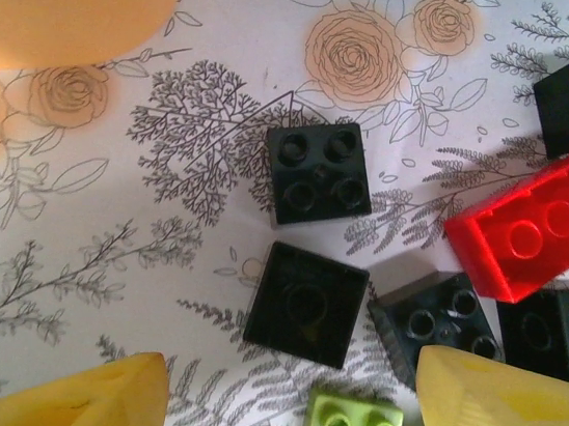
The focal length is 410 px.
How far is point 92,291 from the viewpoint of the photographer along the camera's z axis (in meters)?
0.136

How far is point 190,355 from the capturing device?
0.138 metres

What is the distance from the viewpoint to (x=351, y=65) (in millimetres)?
158

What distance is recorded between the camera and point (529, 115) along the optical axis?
0.543ft

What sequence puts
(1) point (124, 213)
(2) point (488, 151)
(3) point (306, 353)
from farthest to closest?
(2) point (488, 151)
(1) point (124, 213)
(3) point (306, 353)

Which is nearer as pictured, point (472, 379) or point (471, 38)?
point (472, 379)

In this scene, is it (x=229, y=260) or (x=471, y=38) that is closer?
(x=229, y=260)

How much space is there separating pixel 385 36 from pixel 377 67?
0.014 m

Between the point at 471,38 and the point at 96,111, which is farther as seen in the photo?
the point at 471,38

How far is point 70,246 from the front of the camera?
0.137 metres

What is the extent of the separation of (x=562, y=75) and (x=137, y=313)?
0.179 metres

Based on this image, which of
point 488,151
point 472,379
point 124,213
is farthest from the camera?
point 488,151

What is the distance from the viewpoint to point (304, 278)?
4.86 inches

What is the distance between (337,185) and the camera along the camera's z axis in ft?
0.422

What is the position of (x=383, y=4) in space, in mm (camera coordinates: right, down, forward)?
(40, -84, 163)

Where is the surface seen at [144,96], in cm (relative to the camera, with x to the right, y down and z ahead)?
(-5.0, -4.2, 14.6)

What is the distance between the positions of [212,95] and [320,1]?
0.190ft

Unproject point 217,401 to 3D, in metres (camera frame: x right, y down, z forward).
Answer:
(-0.023, 0.065, 0.137)

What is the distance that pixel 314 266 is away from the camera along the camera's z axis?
124 mm

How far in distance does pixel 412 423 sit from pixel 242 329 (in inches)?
2.81

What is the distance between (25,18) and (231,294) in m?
0.099

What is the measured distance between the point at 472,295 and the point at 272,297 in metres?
0.064

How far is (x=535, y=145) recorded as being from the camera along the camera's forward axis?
0.164m
